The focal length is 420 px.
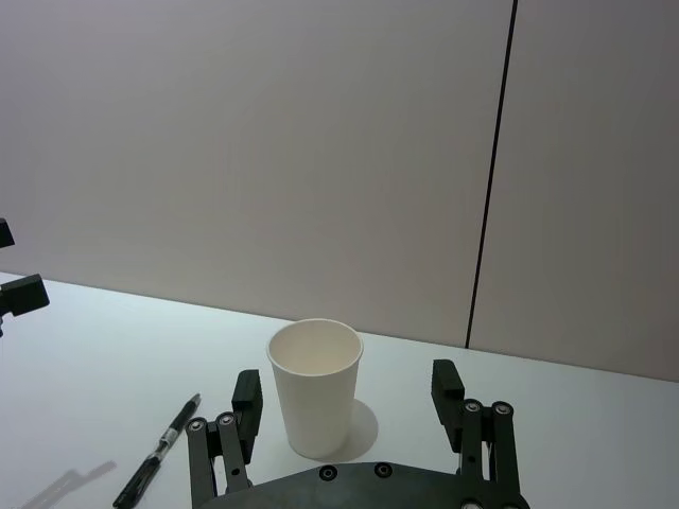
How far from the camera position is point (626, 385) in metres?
0.496

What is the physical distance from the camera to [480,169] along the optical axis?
0.467 metres

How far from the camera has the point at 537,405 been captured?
0.471 meters

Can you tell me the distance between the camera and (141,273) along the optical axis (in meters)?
0.675

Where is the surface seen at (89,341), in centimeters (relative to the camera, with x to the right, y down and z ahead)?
(-34.5, 12.1, 57.7)

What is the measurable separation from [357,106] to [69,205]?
49.3 centimetres

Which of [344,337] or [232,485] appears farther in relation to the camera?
[344,337]

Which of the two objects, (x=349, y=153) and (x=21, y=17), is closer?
(x=349, y=153)

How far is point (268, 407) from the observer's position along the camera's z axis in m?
0.475

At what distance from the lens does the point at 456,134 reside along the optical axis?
0.459 m

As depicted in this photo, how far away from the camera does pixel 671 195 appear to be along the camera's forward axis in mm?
423

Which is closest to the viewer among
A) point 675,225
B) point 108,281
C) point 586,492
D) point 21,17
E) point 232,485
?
point 232,485

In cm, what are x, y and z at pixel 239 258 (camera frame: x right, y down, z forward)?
(-14.3, 0.5, 61.0)

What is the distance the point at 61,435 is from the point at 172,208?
12.36 inches

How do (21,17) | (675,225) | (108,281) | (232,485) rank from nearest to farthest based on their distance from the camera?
(232,485) → (675,225) → (21,17) → (108,281)

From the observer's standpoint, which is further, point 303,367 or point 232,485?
point 303,367

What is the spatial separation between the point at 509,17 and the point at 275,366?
399 mm

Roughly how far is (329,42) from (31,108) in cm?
46.0

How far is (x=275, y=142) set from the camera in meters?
0.523

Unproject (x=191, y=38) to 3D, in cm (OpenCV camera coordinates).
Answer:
(-17.5, -26.0, 49.8)

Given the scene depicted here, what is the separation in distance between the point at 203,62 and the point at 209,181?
0.496 feet

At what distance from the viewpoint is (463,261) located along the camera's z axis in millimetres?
516

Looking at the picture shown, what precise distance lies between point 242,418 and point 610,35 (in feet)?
1.498
